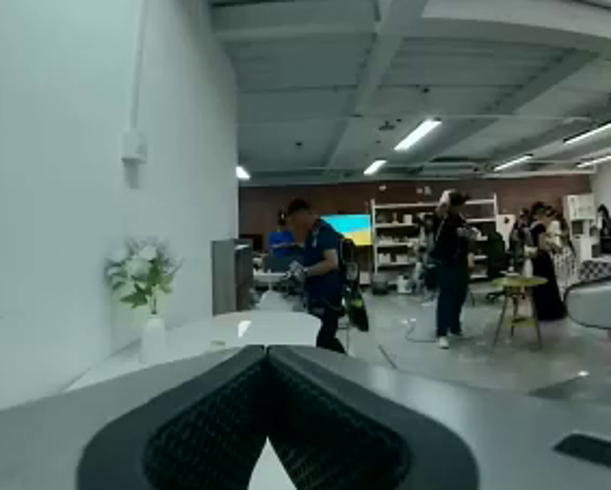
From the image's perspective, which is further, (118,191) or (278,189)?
(278,189)

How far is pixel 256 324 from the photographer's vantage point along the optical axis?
3.834 feet

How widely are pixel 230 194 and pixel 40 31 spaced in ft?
6.711

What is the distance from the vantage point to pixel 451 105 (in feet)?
12.347

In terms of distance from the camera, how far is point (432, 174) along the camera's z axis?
4913mm

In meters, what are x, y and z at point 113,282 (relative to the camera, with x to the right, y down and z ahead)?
(-0.475, 0.109, 0.744)

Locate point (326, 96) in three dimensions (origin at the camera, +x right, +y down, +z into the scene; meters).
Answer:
(0.257, -1.611, 3.362)

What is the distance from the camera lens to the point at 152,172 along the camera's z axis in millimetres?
1007

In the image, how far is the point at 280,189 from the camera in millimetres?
4803

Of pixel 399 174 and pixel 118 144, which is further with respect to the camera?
pixel 399 174

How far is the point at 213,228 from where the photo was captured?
1883mm

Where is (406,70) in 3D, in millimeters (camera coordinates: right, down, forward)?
(1022, -1648, 2873)

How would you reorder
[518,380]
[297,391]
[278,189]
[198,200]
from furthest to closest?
[278,189], [518,380], [198,200], [297,391]

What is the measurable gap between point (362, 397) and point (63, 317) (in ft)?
2.342

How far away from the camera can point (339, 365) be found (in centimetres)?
10.2

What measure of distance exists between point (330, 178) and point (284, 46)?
104.45 inches

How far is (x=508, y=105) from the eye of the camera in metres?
3.658

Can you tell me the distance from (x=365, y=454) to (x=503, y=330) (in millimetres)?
4410

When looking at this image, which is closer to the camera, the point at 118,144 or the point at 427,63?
the point at 118,144

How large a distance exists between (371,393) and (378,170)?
4966 mm

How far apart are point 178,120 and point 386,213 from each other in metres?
3.904

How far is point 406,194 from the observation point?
16.030 feet

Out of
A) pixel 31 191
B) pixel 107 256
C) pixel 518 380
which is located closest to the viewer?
pixel 31 191
